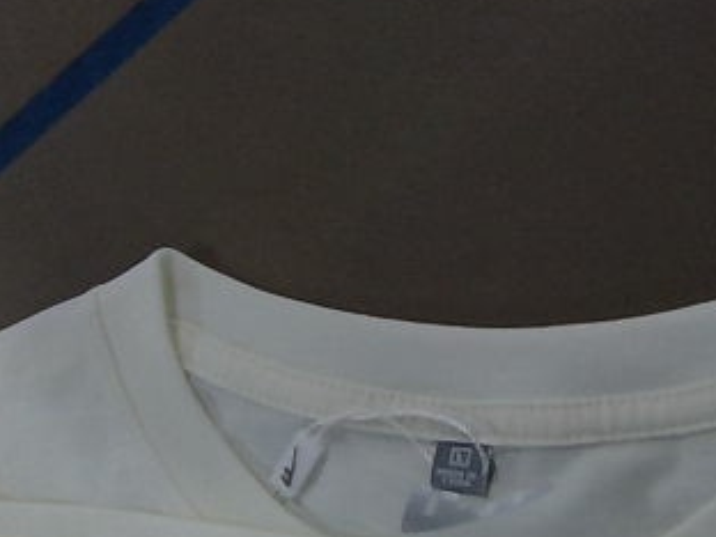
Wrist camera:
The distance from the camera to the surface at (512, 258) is 25.6 cm.
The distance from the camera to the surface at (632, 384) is 24.6 cm.
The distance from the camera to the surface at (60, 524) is 30.2 cm.
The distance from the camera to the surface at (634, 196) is 24.5 cm.
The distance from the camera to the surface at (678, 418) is 24.3 cm.
